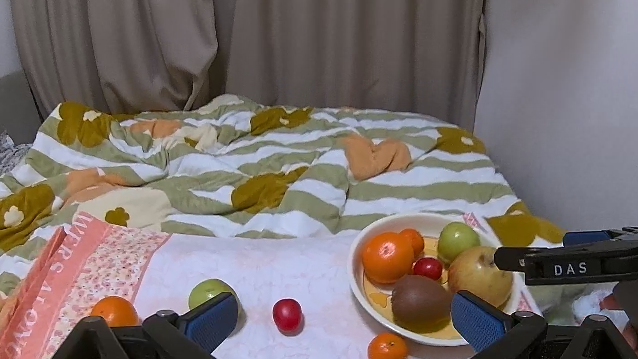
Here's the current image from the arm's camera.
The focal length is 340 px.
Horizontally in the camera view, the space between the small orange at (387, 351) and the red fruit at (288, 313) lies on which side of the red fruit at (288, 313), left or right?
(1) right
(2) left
(1) right
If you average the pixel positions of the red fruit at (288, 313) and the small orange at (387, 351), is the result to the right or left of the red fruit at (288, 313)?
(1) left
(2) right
(2) right
